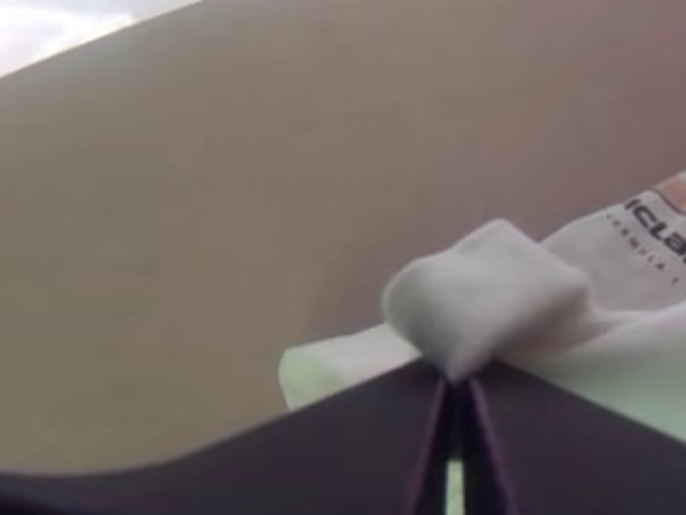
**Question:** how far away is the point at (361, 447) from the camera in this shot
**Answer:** 6.9 cm

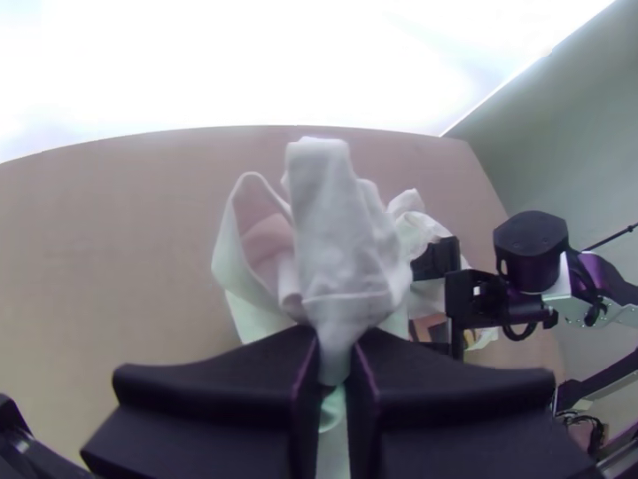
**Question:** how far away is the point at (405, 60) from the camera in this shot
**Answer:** 66.3 cm

